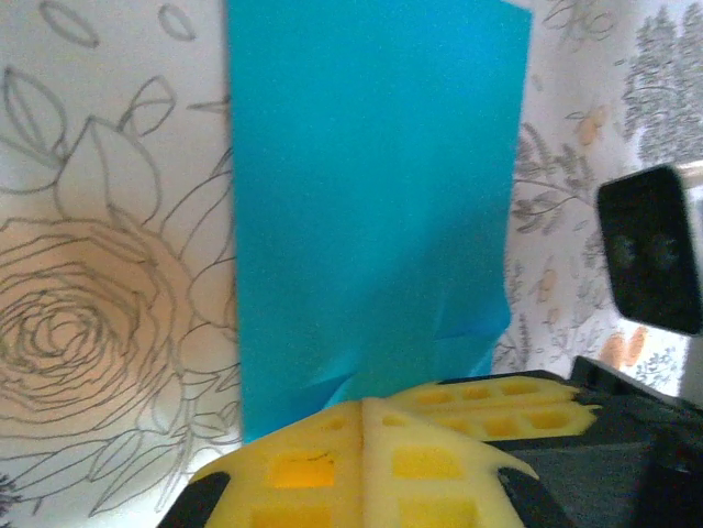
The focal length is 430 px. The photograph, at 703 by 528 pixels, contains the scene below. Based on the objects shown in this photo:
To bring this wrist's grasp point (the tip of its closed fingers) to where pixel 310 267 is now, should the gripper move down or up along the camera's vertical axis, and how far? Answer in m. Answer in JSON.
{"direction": "up", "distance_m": 0.034}

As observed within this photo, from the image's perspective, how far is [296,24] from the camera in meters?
0.084

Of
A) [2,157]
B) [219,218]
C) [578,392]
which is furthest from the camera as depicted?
[578,392]

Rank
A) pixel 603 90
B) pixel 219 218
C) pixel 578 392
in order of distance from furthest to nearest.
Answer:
pixel 603 90 > pixel 578 392 > pixel 219 218

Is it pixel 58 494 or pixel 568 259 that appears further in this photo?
pixel 568 259

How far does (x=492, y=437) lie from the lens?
94 mm

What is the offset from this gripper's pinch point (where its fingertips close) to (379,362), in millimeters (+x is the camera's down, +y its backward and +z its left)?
(-7, -25, -5)

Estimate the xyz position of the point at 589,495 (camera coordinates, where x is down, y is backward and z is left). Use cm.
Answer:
(4.6, -8.4, -4.6)

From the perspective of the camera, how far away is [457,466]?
66 mm

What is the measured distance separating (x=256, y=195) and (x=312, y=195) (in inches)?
0.52

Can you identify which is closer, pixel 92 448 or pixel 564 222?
pixel 92 448

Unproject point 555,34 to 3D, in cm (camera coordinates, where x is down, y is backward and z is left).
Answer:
(-7.5, -13.9, -6.6)

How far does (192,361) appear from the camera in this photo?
0.281 feet

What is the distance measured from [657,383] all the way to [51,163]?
388 mm

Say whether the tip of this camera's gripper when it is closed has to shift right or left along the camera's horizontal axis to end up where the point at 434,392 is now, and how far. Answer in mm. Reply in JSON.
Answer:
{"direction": "right", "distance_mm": 21}

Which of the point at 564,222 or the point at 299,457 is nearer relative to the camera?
the point at 299,457

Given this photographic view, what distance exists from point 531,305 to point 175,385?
13.5cm

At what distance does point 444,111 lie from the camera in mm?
115

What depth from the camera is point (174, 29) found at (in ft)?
0.232

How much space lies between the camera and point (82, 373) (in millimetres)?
74

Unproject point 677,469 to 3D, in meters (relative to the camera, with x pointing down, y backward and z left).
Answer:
(0.042, -0.087, -0.066)

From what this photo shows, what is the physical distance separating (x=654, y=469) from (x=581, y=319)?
124 mm

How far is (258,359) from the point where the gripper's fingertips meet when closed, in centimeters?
2.7

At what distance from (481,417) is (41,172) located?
0.334 feet

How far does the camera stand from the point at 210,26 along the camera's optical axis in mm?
74

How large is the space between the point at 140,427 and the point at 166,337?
18 mm

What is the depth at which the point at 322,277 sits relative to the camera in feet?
0.331
